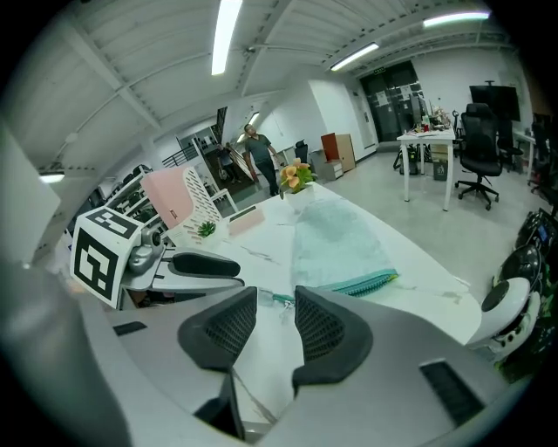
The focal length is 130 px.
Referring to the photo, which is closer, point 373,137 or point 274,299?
point 274,299

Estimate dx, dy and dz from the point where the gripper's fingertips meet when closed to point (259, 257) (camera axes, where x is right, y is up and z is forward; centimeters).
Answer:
(-3.4, -3.0, 18.3)

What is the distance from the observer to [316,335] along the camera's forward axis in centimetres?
7.2

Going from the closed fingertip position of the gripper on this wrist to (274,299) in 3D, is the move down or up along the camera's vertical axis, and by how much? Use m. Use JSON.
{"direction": "down", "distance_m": 0.062}

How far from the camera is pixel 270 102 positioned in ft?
10.722

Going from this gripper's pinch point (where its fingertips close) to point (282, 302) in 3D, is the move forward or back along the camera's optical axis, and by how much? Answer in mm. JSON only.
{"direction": "forward", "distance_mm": 67}

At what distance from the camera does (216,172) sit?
431.3 centimetres

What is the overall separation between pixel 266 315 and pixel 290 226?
23.0 centimetres

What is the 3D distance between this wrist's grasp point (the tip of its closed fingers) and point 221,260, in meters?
0.094

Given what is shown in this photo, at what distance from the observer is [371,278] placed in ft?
0.425

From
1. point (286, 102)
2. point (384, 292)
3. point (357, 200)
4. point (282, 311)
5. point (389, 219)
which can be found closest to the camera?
point (384, 292)

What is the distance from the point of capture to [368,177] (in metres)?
2.164

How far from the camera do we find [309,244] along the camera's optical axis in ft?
0.719

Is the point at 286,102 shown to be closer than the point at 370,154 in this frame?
Yes

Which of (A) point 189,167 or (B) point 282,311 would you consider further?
(A) point 189,167

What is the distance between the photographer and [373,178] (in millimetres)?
2058

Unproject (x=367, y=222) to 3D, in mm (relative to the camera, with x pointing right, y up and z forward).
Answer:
(183, -2, 237)

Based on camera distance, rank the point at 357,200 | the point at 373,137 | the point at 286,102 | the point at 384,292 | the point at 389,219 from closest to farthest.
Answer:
the point at 384,292 < the point at 389,219 < the point at 357,200 < the point at 286,102 < the point at 373,137

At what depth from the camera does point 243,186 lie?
477.4cm

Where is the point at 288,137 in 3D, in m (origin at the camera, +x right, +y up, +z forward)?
(0.334, 2.588, 3.660)

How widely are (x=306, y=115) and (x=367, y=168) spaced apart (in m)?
1.986

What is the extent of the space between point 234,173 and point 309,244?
4982mm

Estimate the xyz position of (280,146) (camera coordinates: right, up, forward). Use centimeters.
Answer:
(10.1, 255.8, 413.2)

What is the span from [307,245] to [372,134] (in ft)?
16.743

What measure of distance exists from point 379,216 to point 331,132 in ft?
8.210

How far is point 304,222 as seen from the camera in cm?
25.3

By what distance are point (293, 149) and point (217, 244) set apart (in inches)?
150.16
